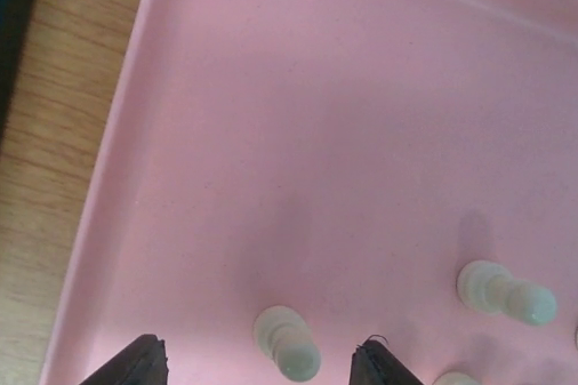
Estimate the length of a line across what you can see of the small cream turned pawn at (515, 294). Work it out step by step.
True span ≈ 2.8 cm
Endpoints: (458, 279), (556, 306)
Span in the image = √((556 − 458)² + (306 − 279)²) = 102 px
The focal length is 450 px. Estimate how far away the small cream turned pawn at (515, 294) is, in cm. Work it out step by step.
Distance from the camera = focal length × true span ÷ span in the image = 450 × 2.8 ÷ 102 = 12.4 cm
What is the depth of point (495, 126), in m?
0.14
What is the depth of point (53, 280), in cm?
12.8
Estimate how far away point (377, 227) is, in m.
0.14
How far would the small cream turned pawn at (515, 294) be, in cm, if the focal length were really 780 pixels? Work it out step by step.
Distance from the camera = focal length × true span ÷ span in the image = 780 × 2.8 ÷ 102 = 21.4 cm
